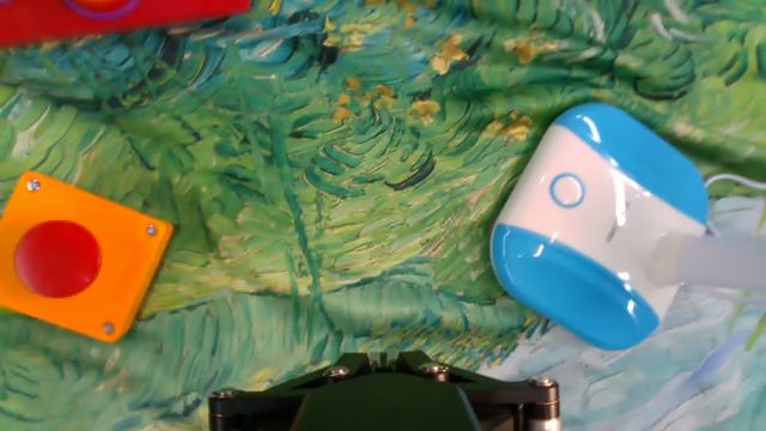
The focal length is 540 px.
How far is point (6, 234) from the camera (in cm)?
28.7
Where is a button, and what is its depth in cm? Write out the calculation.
Pixel: (567, 187)
Edge pixels: (567, 172), (567, 207)
Apparent size = 207 - 172 = 35 px
Real size ≈ 2.6 cm
Distance from the camera = focal length × real size / apparent size = 540 × 2.6 / 35 = 40.1 cm
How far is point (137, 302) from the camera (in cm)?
31.3
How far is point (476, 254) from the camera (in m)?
0.414
